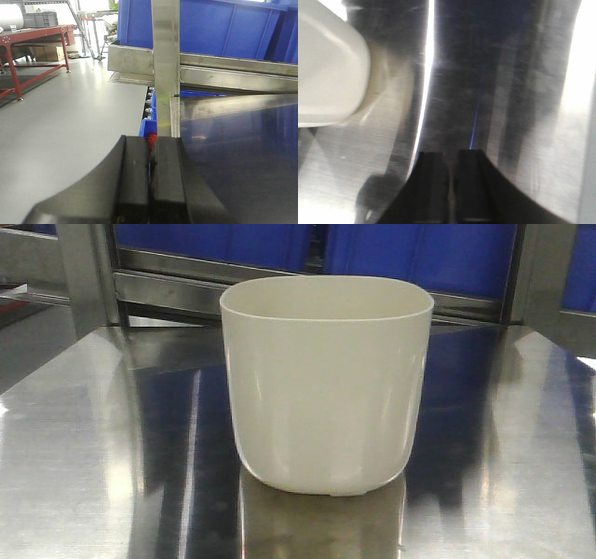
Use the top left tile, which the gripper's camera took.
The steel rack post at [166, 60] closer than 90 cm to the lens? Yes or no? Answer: yes
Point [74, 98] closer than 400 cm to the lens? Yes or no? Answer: yes
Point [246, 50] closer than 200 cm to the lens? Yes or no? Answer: yes
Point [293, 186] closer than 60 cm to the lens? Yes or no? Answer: yes
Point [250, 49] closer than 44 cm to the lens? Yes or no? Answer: no
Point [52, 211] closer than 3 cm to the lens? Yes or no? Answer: no
